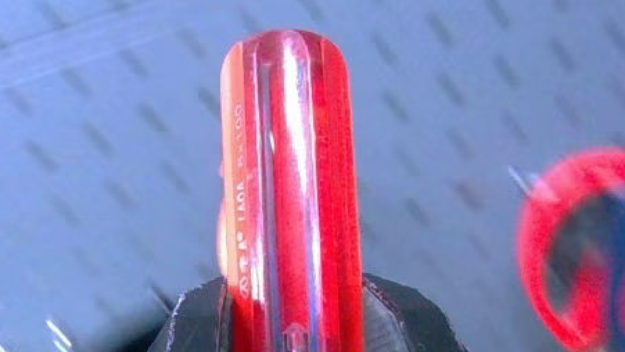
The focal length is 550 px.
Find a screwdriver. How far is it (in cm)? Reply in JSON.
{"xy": [293, 270], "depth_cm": 8.9}
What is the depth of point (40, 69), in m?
0.221
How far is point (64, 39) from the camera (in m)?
0.218
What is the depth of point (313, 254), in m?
0.089
